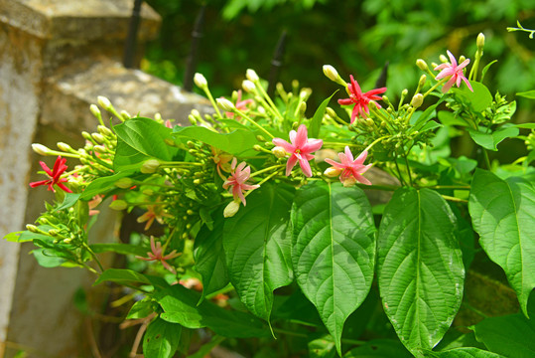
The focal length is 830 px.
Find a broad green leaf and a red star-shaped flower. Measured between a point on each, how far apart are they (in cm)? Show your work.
Broad green leaf: pixel (260, 248), depth ≈ 58.4 cm
Red star-shaped flower: pixel (360, 99), depth ≈ 60.5 cm
Offset in the image plane ≈ 12.8 cm
Depth offset = 60.5 − 58.4 = 2.1 cm
Straight-line distance = √(offset in the image plane² + depth offset²) = √(12.8² + 2.1²) = 13.0 cm
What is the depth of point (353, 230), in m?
0.574
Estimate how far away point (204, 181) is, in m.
0.605
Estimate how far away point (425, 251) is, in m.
0.572
